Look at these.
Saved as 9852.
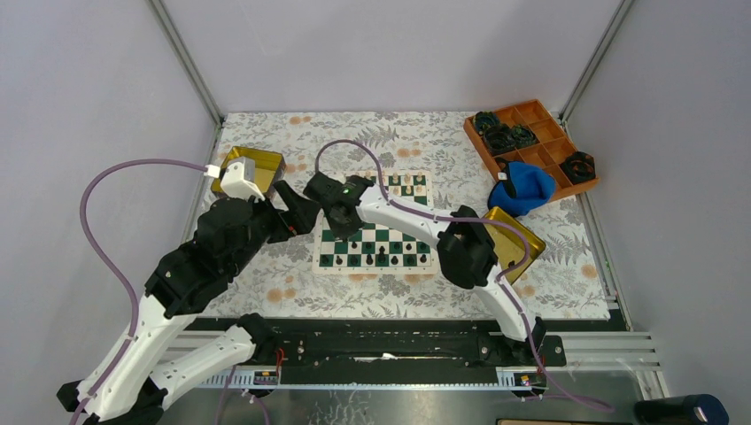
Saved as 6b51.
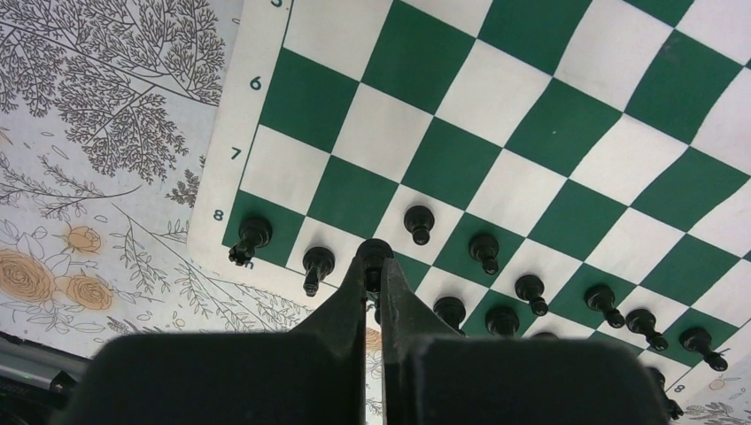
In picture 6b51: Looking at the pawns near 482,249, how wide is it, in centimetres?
around 1.4 centimetres
